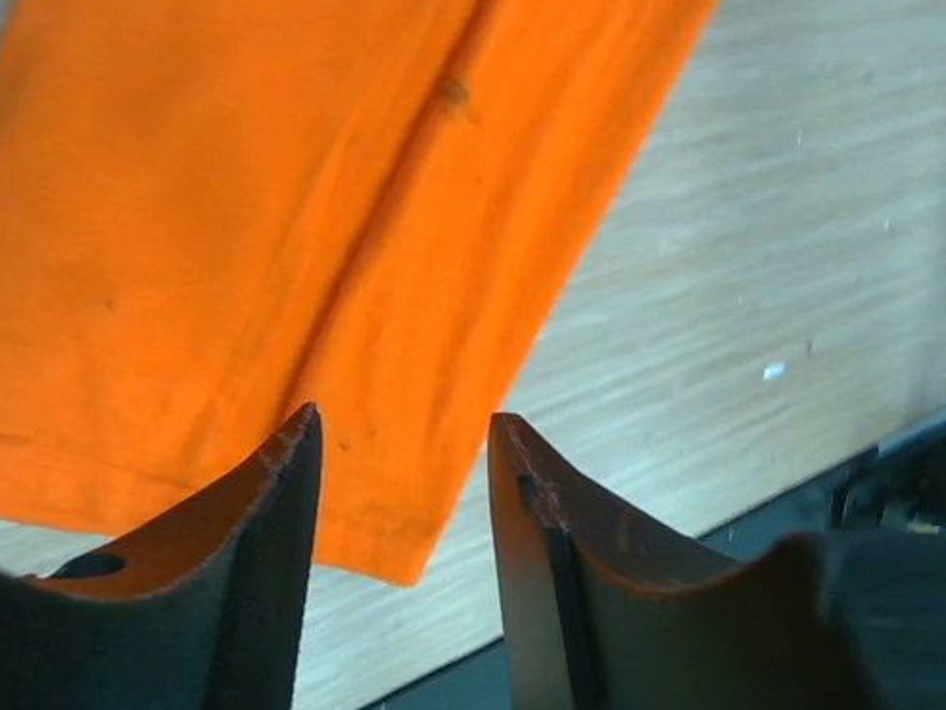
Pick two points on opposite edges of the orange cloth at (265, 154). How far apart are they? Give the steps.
Actual span ~ 21.5 cm
Endpoints: (0, 40), (561, 281)
Span in pixels = sqrt((561 - 0)**2 + (281 - 40)**2) = 611 px
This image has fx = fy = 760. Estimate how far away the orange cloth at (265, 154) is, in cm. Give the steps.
Distance from the camera = focal length * actual span / span in pixels = 760 * 21.5 / 611 = 26.7 cm
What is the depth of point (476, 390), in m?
0.320
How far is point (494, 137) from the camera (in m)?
0.279
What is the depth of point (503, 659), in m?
0.393
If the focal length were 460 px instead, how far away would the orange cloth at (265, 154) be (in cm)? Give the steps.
Distance from the camera = focal length * actual span / span in pixels = 460 * 21.5 / 611 = 16.2 cm
